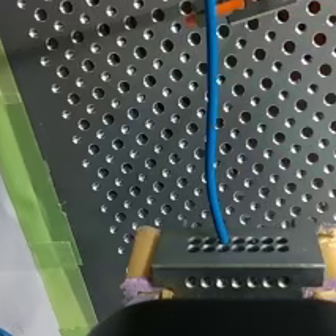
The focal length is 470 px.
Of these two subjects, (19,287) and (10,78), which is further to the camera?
(19,287)

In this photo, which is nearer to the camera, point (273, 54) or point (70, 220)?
point (273, 54)

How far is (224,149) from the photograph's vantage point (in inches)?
13.74

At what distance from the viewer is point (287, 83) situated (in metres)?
0.317

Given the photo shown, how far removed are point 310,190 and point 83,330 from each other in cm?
24.7

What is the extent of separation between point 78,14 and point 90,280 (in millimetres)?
218

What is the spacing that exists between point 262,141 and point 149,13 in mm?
116

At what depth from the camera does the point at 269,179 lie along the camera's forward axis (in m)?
0.345

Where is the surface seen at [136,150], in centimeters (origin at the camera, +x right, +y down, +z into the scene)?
(-2.3, -1.3, 36.4)

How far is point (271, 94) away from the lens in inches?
12.70

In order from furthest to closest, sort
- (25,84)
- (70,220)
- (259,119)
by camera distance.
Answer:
1. (70,220)
2. (25,84)
3. (259,119)

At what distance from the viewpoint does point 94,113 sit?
36.1 cm

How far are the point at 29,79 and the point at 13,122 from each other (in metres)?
0.037

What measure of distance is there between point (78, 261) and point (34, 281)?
0.049 m

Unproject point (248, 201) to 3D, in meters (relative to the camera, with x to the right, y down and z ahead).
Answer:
(0.061, 0.025, 0.355)

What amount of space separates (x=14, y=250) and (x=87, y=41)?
0.636ft

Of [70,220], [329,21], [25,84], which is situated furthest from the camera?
[70,220]

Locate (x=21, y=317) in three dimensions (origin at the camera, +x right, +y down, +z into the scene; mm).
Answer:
(-132, 137, 457)

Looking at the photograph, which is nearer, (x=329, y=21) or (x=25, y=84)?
(x=329, y=21)

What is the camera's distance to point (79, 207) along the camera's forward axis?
0.396 metres

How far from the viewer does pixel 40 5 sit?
13.31 inches

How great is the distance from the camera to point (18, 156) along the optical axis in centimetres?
38.9

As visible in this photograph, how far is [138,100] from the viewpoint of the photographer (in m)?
0.349
